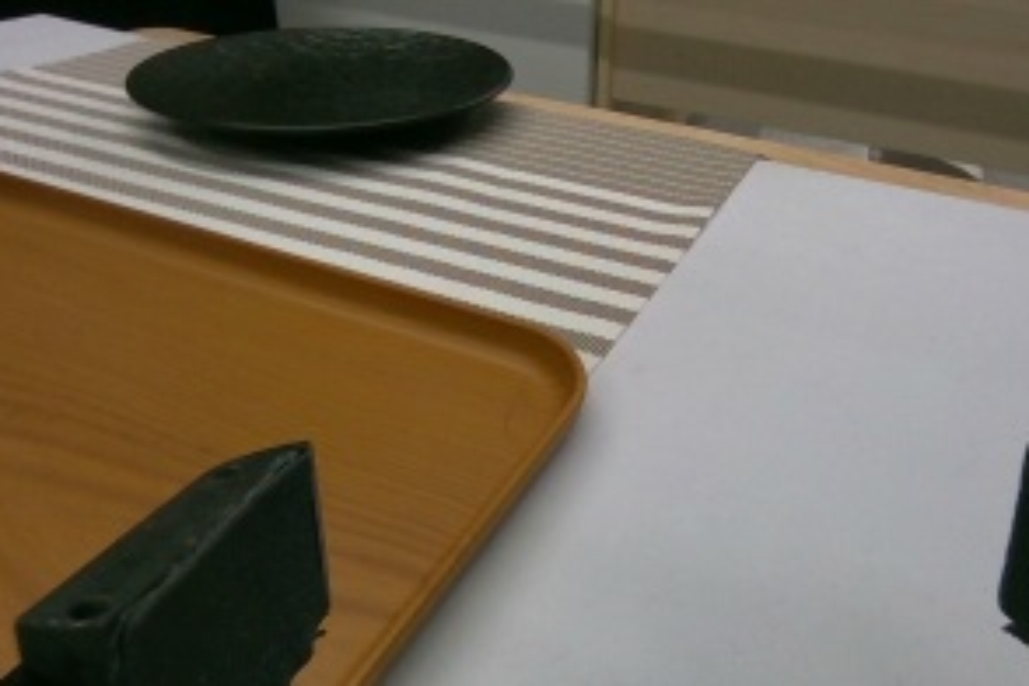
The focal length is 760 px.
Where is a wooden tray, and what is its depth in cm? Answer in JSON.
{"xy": [99, 348], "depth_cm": 24.1}
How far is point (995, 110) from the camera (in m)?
1.26
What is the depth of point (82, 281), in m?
0.27
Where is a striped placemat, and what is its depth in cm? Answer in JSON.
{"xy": [533, 218], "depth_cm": 34.1}
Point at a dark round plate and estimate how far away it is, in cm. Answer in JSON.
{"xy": [295, 82], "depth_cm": 45.6}
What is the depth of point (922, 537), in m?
0.20
